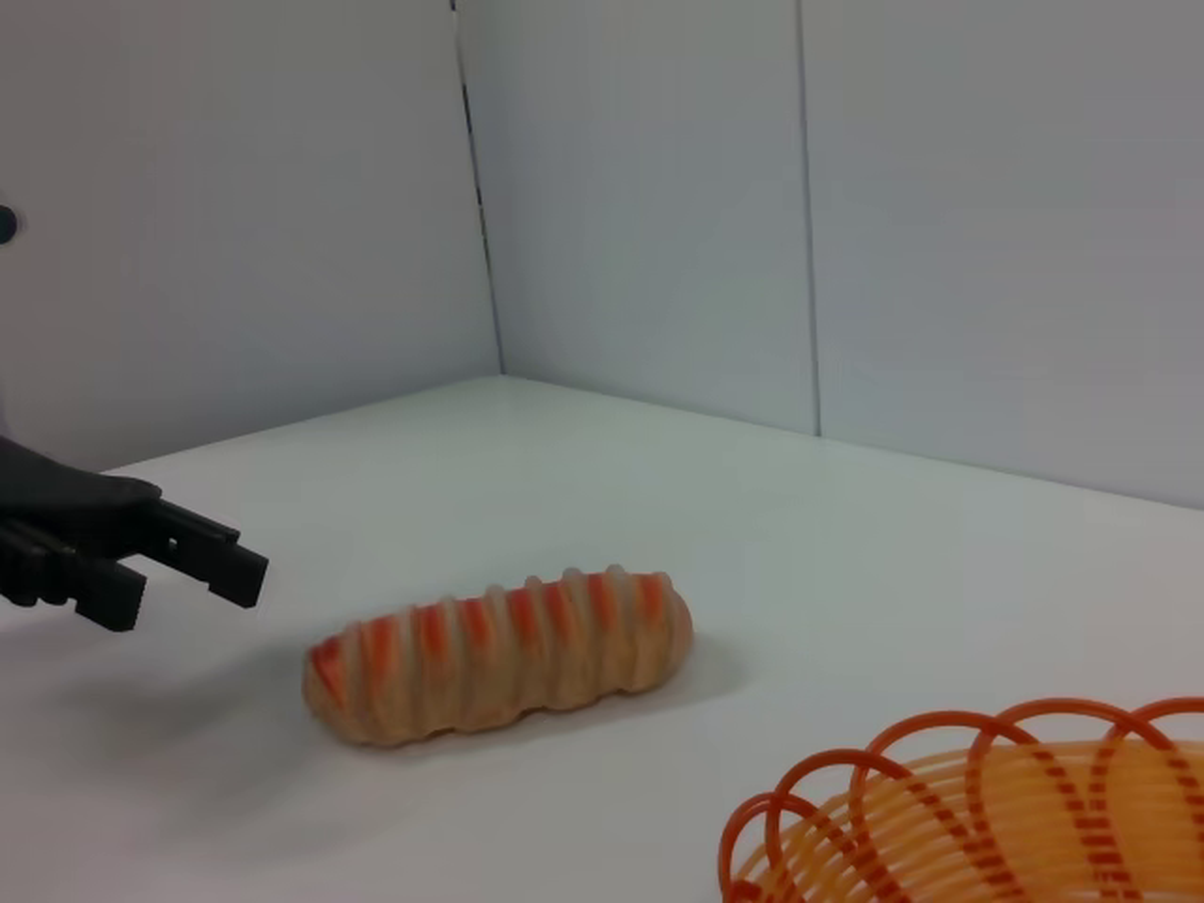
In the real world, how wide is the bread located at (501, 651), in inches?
2.0 inches
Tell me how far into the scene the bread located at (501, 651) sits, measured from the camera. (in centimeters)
41.6 centimeters
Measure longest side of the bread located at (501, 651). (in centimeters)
14.7 centimeters
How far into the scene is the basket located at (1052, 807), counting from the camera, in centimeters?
29.0 centimeters
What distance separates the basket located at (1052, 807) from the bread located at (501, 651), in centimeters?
19.8 centimeters
